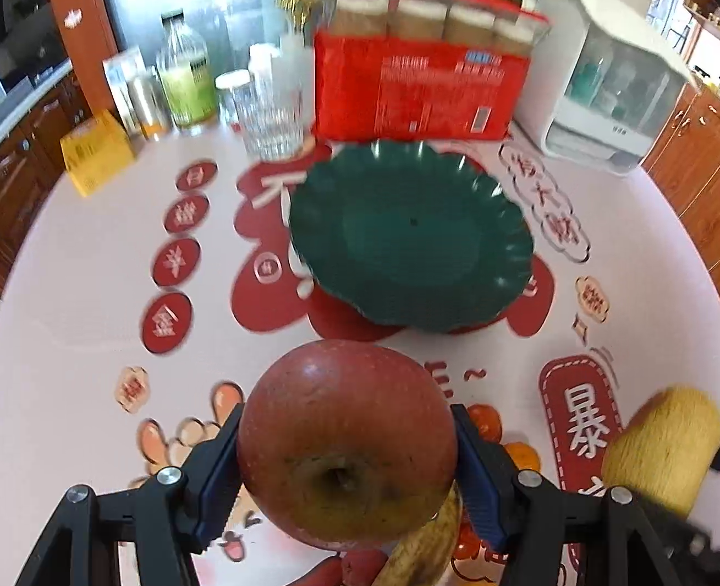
**Check which of the spot at (x=126, y=383) and the red apple located at (x=347, y=446) is farther from the camera.**
the spot at (x=126, y=383)

**Determine whether the spot at (x=577, y=86) or the spot at (x=226, y=322) is closer to the camera.**
the spot at (x=226, y=322)

**Now determine: the spot at (x=389, y=415) or the spot at (x=288, y=338), which is farther from the camera?**
the spot at (x=288, y=338)

**Camera distance of the spot at (x=317, y=198)? Roughly is fine. Write numbers in words.**
thirty-two centimetres

**Less than 10 centimetres from the camera: is that where the spot at (x=101, y=169) is? Answer yes or no.**
no

